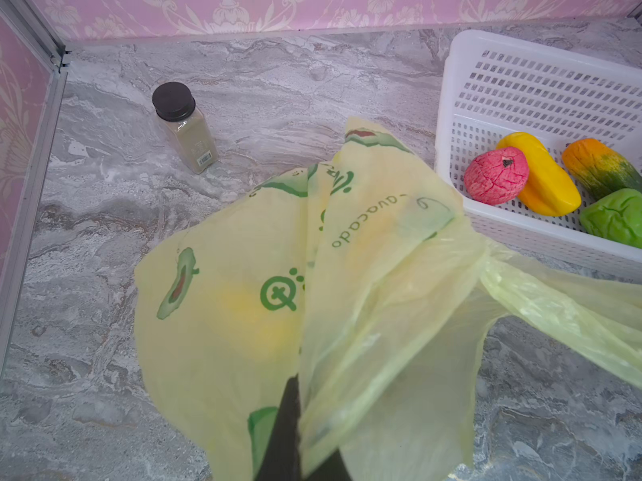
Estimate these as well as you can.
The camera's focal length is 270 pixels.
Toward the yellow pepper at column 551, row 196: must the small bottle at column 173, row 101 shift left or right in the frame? Right
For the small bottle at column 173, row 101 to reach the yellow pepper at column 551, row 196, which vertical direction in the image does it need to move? Down
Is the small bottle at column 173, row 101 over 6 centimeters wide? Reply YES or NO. NO
